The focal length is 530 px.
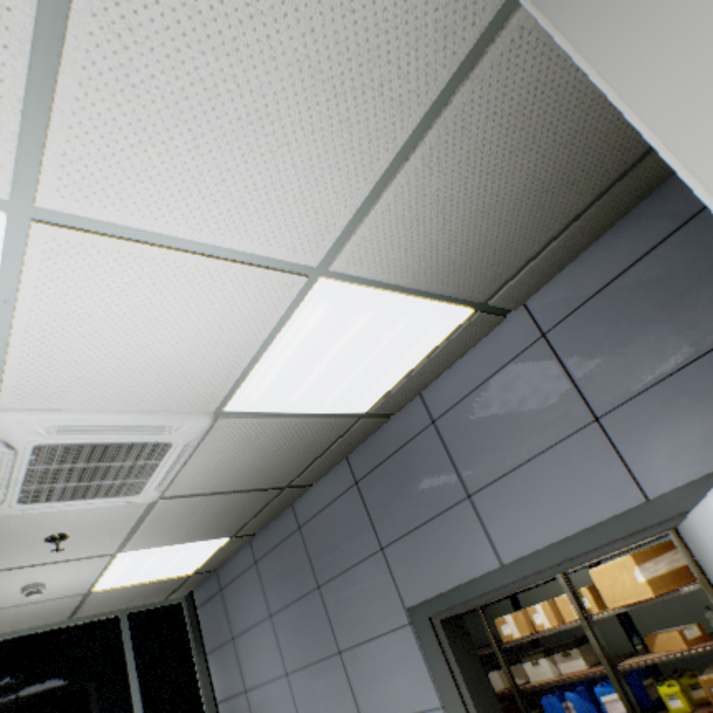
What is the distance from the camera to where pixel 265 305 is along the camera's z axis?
82.2 inches

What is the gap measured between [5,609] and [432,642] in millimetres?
3515

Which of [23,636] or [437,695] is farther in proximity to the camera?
[23,636]

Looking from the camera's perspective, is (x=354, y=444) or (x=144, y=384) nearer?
(x=144, y=384)

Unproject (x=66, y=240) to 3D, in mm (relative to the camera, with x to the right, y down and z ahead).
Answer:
(-846, -330, 1525)

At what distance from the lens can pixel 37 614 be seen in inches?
170

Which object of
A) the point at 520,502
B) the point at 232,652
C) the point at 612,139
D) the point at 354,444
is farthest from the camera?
the point at 232,652

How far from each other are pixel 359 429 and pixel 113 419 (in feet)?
5.29

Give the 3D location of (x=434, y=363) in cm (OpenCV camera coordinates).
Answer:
(42, 6, 303)

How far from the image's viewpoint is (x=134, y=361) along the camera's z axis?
6.75 feet

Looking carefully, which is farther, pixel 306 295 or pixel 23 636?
pixel 23 636

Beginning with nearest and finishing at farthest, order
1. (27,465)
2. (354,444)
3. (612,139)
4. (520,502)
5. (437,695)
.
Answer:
(612,139)
(27,465)
(520,502)
(437,695)
(354,444)

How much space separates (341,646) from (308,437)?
1.65m

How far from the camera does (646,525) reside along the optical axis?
2255 mm

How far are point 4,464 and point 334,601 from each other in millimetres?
2472

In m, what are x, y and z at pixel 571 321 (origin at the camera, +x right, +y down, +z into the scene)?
(1.00, -0.14, 2.64)

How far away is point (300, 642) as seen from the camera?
13.1 ft

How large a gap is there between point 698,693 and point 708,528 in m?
4.95

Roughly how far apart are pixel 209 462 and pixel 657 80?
2.63 meters

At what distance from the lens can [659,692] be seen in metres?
4.83

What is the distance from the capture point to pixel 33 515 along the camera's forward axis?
2.78 meters

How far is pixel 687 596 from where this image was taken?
5.38 m

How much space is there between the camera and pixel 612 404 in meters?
2.45
